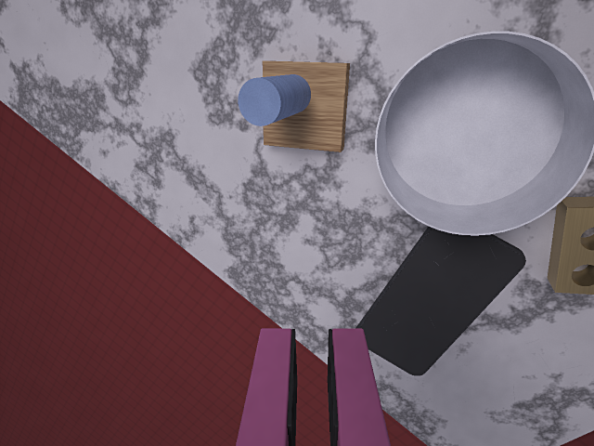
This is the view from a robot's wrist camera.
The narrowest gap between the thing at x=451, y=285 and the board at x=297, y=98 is 9.3 centimeters.
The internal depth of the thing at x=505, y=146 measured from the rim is 5.5 centimeters.
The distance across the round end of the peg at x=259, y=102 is 2.9 centimeters.
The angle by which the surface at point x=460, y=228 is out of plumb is 0 degrees.
